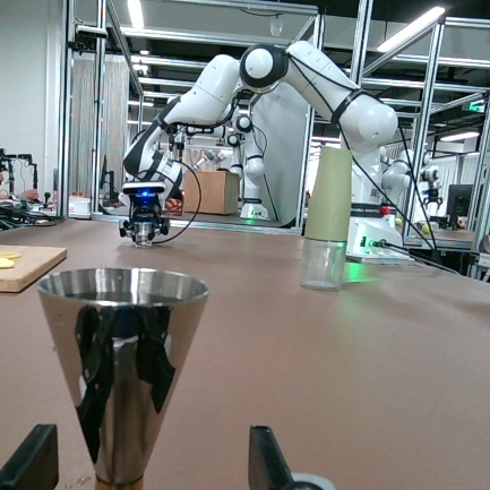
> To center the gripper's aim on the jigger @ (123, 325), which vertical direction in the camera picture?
up
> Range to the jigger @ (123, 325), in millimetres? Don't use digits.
one hundred four millimetres
